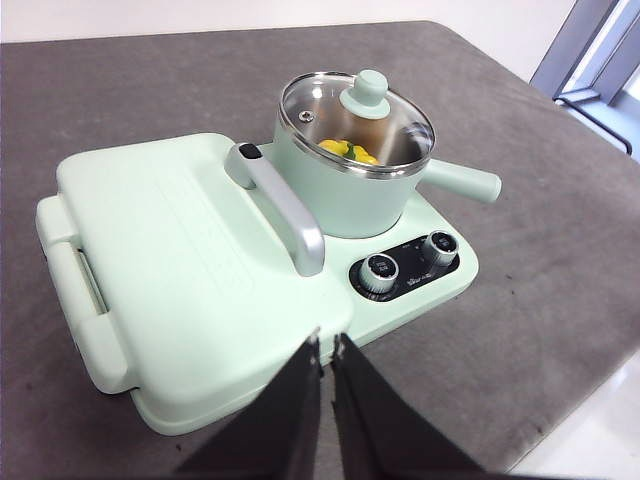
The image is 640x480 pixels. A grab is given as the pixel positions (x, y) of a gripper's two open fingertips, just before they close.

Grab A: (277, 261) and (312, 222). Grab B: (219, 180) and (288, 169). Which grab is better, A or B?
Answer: A

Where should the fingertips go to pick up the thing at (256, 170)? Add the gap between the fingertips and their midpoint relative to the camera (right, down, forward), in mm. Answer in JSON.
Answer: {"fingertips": [[241, 225], [311, 206]], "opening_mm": 67, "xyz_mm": [-43, -21, 389]}

